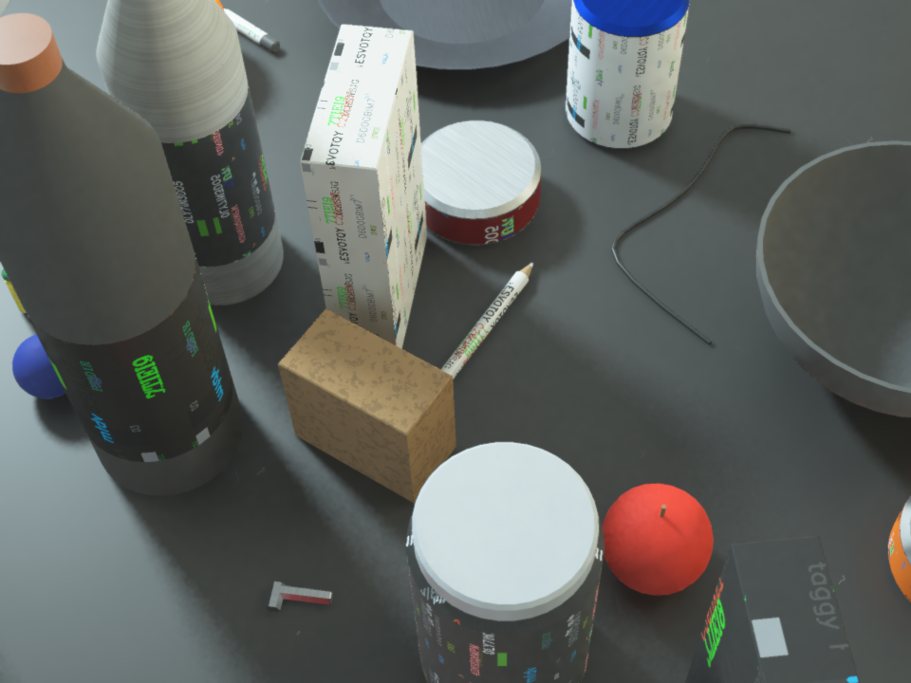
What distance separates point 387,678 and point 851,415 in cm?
31.4

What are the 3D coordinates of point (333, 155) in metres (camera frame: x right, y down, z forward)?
(-0.062, -0.095, 0.675)

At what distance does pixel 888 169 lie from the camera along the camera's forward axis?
821 millimetres

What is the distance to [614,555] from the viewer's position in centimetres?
70.0

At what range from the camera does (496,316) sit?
826 millimetres

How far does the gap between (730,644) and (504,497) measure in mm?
115

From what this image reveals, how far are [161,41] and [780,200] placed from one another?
36.9cm

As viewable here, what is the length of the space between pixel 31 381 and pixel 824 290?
1.596ft

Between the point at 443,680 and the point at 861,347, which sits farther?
the point at 861,347

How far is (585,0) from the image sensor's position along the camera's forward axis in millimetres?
837

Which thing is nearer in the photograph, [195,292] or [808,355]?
[195,292]

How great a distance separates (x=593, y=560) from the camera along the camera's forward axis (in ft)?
1.917

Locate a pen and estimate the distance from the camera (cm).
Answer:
(487,322), 82.1 cm

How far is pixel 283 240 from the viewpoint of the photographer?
2.869 ft

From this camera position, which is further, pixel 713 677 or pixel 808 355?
pixel 808 355

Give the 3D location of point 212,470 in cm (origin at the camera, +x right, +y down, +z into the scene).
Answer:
(-14.1, 7.4, 76.8)

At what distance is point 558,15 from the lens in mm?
973

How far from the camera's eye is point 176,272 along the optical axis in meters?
0.639
